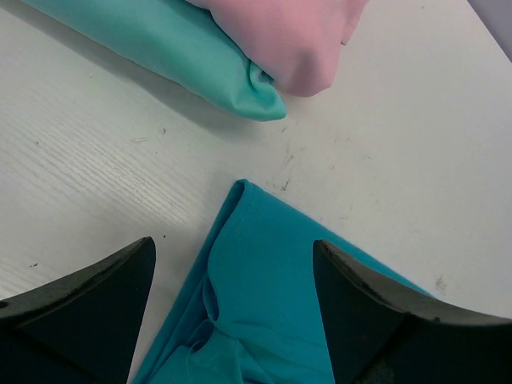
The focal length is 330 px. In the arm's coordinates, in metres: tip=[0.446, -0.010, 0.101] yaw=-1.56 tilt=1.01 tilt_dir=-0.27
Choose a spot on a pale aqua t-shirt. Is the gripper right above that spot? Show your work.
Pale aqua t-shirt: at (188, 51)
Spot straight below the gripper: (190, 239)
Offset right in the image ~ -0.019 m
Offset up in the image ~ 0.098 m
Image right, in the arm's axes = (cos(yaw), sin(yaw)) = (cos(-1.56), sin(-1.56)) = (0.011, -1.000)
Image up, in the arm's axes = (-sin(yaw), cos(yaw)) = (1.000, 0.011)
Move = offset right * image right + offset up * image up = -0.019 * (0.011, -1.000) + 0.098 * (1.000, 0.011) = (0.098, 0.020) m
Goal = tip + move = (0.446, -0.010) + (0.098, 0.020) = (0.544, 0.010) m
Distance to move = sqrt(0.098**2 + 0.020**2) = 0.100 m
Lined up (within 0.02 m)? 0.100 >= 0.02, so no
